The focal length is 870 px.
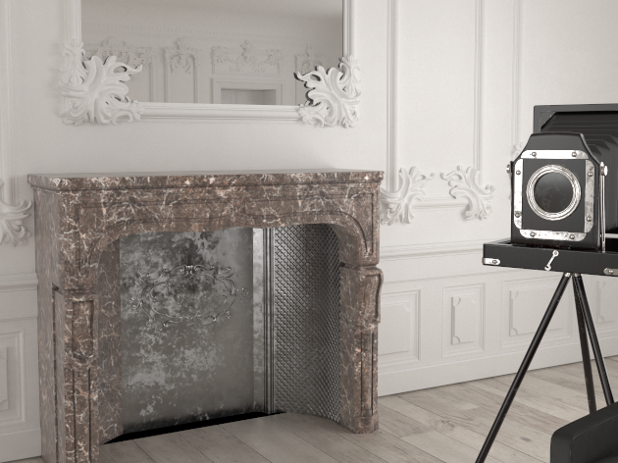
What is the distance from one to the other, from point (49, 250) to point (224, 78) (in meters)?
1.19

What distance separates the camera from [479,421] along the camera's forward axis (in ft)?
14.1

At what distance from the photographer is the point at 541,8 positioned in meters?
5.05

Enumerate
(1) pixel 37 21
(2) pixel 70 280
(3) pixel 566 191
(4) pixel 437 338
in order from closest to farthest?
(3) pixel 566 191 < (2) pixel 70 280 < (1) pixel 37 21 < (4) pixel 437 338

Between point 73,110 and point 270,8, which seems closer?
point 73,110

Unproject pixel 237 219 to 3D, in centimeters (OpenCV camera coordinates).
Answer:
(-30, -5, 370)

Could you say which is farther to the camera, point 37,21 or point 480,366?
point 480,366

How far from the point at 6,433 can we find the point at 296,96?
205 centimetres

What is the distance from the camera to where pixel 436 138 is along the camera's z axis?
15.6 feet

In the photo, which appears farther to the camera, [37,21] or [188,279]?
[188,279]

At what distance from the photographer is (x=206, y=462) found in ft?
12.4

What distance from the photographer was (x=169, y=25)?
3959mm

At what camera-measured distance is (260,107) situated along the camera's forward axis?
4.21 metres

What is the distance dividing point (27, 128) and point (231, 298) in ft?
4.27

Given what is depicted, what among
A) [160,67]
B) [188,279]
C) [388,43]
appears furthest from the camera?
[388,43]

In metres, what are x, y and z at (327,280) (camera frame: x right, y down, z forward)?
(0.09, 0.24, 4.27)

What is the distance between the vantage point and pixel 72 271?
11.1 feet

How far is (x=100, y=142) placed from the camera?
3853 mm

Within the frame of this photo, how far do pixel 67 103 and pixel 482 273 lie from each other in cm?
251

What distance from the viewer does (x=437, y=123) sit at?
475 cm

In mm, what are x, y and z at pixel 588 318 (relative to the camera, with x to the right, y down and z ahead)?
(996, 309, 3095)

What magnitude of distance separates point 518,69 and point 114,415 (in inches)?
115

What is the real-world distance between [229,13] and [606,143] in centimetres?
193
